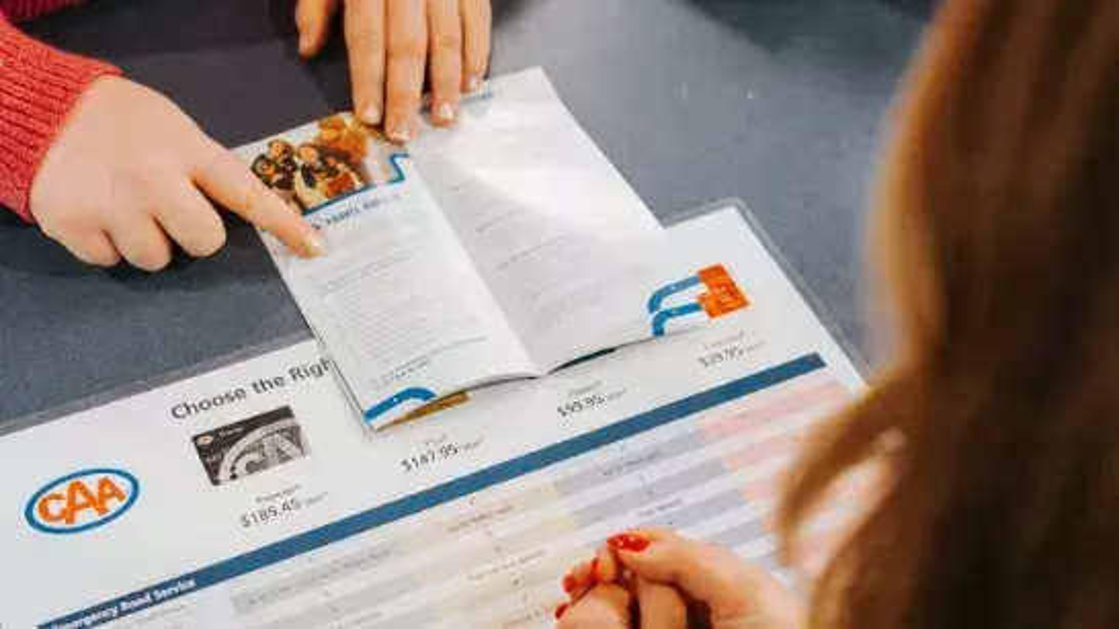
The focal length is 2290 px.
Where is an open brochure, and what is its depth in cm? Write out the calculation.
Location: (472, 250)
Edge pixels: (267, 238), (742, 296)
Apparent size = sqrt((742 - 267)^2 + (296 - 238)^2) = 479 px
True size: about 21.0 cm
Depth = focal length * true size / apparent size = 2290 * 21.0 / 479 = 100.4 cm
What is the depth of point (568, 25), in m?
1.120
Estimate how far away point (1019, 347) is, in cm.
65.5
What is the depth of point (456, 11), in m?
1.087
